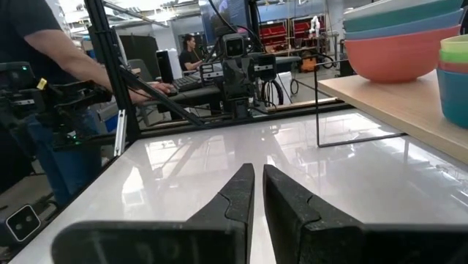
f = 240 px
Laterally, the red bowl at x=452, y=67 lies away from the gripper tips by 6 inches right.
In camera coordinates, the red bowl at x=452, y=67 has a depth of 7 inches.
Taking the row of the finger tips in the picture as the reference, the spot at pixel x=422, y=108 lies above it.
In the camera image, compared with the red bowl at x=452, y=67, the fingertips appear lower.
